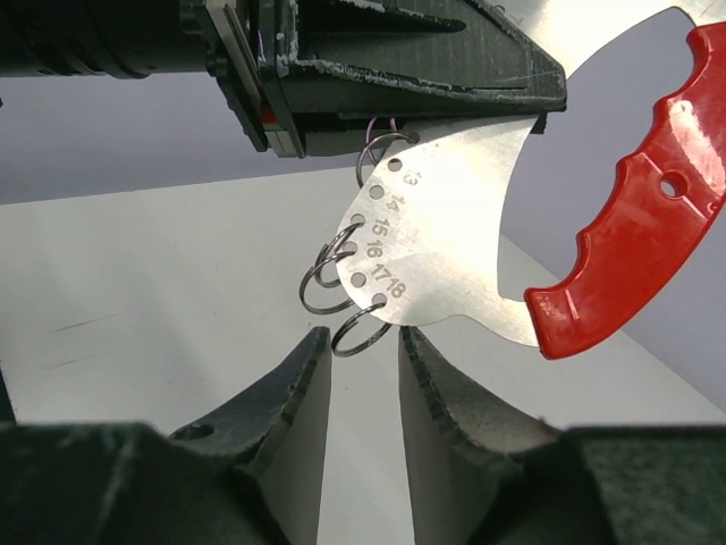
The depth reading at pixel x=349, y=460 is 16.7 inches.
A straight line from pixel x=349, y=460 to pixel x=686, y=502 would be 16.6 inches long.
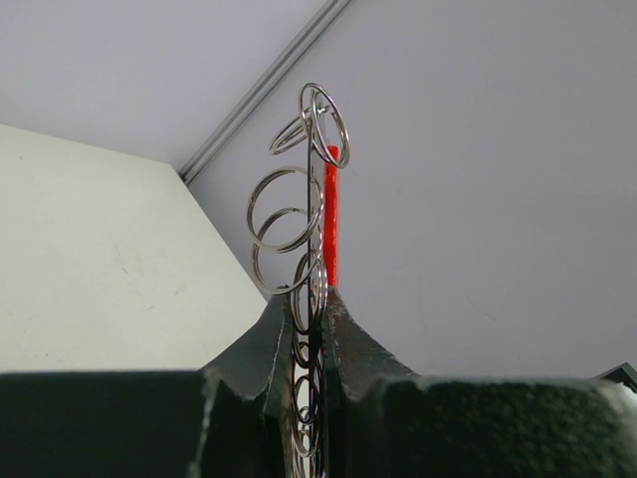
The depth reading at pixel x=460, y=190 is 29.7 inches.
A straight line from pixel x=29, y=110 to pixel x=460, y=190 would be 27.7 inches long.
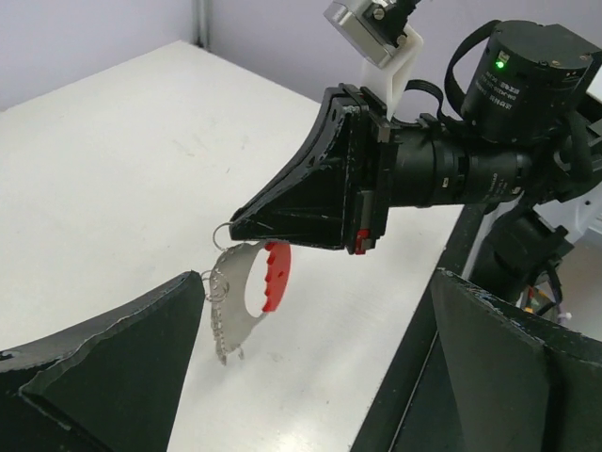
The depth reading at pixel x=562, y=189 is 10.7 inches.
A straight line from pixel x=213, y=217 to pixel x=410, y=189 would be 14.5 inches long.
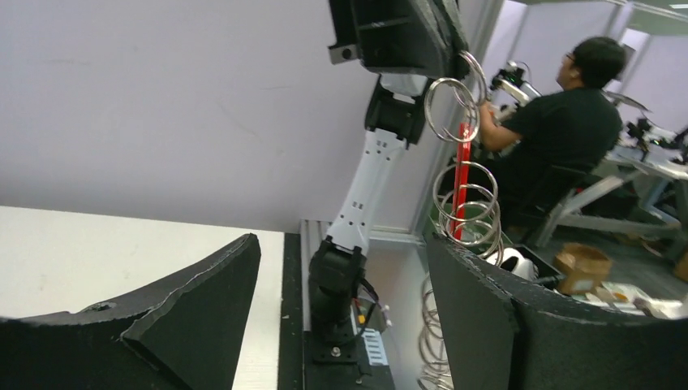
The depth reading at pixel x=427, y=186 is 34.3 inches.
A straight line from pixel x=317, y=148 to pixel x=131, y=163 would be 15.6 inches long.
